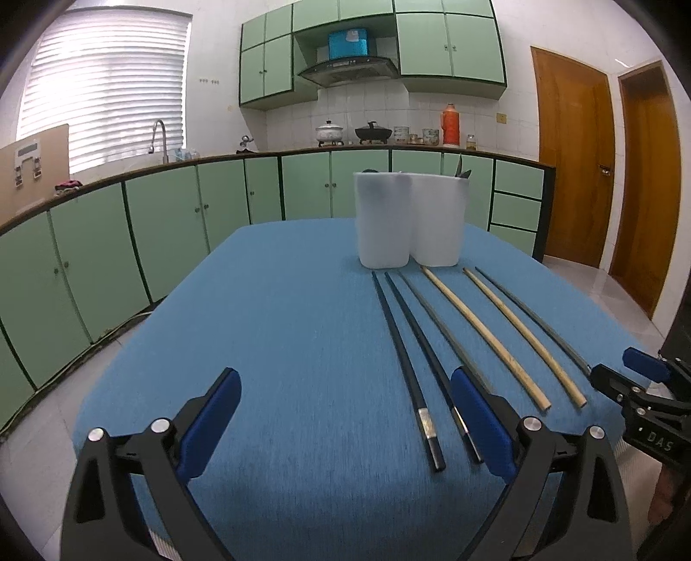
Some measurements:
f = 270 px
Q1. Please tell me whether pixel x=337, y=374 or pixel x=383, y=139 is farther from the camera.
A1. Pixel x=383, y=139

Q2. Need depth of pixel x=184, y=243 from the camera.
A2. About 4ft

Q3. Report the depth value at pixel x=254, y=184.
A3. About 6ft

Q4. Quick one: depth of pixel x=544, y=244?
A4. About 5ft

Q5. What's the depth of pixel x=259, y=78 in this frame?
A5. About 6ft

